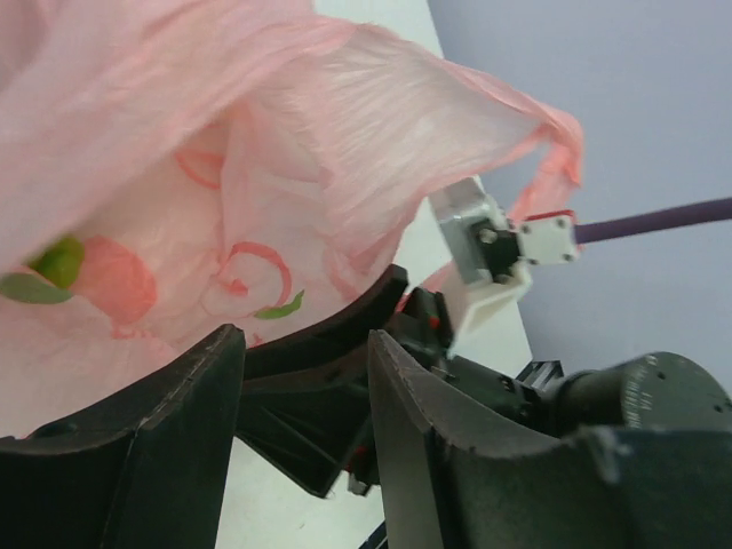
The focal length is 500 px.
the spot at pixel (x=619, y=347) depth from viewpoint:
66.7 centimeters
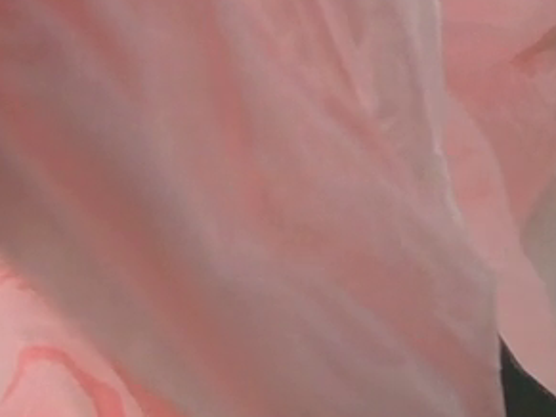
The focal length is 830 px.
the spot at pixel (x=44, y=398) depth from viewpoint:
28.6 centimeters
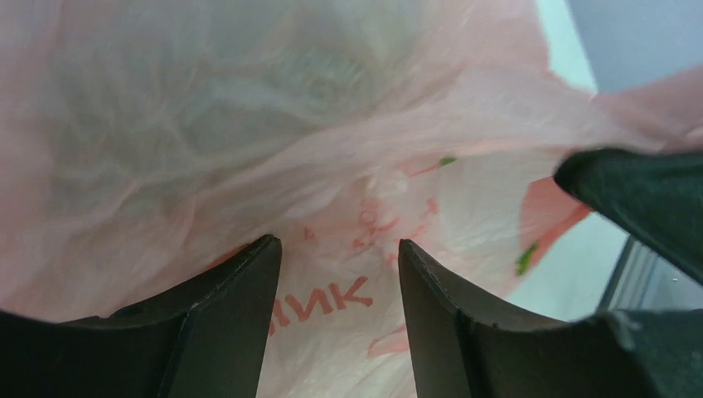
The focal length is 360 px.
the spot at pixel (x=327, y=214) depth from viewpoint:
18.2 centimeters
